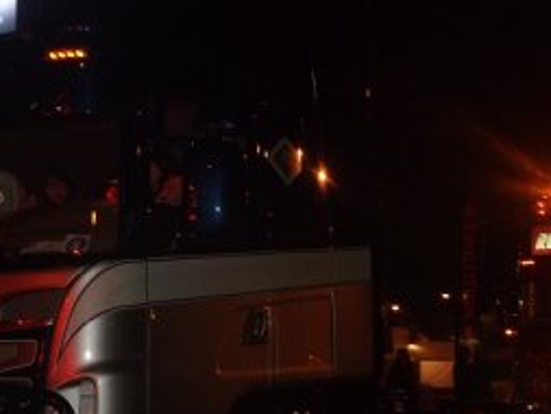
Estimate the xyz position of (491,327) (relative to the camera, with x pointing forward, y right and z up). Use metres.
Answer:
(15.47, 2.43, -1.37)

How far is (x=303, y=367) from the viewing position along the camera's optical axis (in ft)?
23.3

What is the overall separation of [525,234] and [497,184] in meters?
0.94

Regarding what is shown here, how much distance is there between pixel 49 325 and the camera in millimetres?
5807

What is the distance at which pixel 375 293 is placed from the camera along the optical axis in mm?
7850

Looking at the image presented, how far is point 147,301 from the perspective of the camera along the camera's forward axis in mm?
6040

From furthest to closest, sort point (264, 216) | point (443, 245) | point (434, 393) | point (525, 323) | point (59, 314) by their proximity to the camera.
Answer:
point (525, 323)
point (443, 245)
point (434, 393)
point (264, 216)
point (59, 314)

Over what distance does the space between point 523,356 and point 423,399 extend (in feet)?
21.5

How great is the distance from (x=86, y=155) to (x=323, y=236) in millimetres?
1643

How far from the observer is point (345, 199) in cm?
762

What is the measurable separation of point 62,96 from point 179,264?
943 millimetres

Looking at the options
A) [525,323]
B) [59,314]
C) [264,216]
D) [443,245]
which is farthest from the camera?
[525,323]

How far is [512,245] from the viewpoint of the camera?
631 inches

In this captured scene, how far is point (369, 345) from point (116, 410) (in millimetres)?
2237

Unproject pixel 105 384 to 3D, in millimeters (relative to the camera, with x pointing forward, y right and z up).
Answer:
(5846, -741, -775)

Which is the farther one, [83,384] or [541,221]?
[541,221]

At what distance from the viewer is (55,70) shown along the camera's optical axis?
6.21 metres

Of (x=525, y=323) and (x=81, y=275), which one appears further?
(x=525, y=323)

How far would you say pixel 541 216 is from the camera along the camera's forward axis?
1599 centimetres

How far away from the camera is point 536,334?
602 inches

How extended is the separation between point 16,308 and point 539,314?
34.2 ft

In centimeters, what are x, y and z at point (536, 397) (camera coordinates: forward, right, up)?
(1500, 286, -209)
